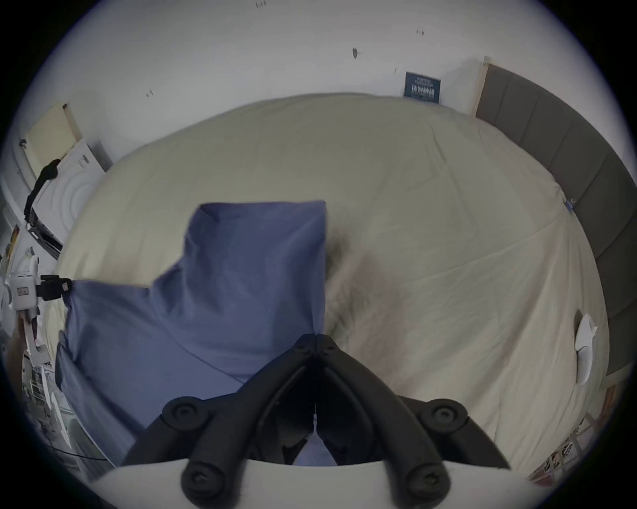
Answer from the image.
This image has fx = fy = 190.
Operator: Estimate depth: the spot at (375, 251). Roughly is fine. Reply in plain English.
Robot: Along the camera's viewing axis, the spot at (375, 251) is 19 centimetres out.
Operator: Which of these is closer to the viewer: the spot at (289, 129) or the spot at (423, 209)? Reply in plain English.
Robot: Between the spot at (289, 129) and the spot at (423, 209), the one more in the foreground is the spot at (423, 209).
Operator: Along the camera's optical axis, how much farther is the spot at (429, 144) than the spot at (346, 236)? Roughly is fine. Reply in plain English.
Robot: Relative to the spot at (346, 236), the spot at (429, 144) is further back by 9 centimetres.
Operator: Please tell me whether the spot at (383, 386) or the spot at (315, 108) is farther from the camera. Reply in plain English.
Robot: In terms of distance to the camera, between the spot at (383, 386) and the spot at (315, 108) the larger belongs to the spot at (315, 108).
